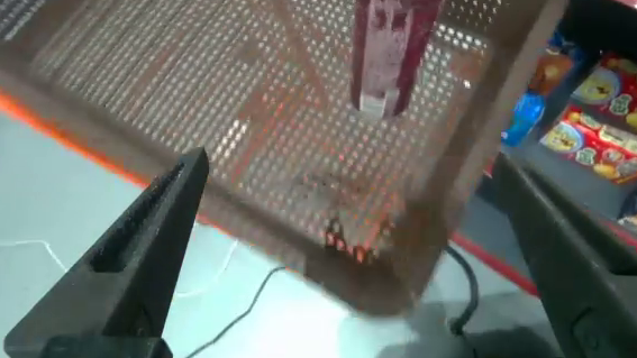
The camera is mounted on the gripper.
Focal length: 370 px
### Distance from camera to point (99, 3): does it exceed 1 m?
No

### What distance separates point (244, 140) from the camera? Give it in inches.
16.6 in

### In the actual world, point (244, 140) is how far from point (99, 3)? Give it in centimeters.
27.6 cm

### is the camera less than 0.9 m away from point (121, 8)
Yes

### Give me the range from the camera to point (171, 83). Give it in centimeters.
44.4 cm

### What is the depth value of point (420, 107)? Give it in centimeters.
39.8 cm

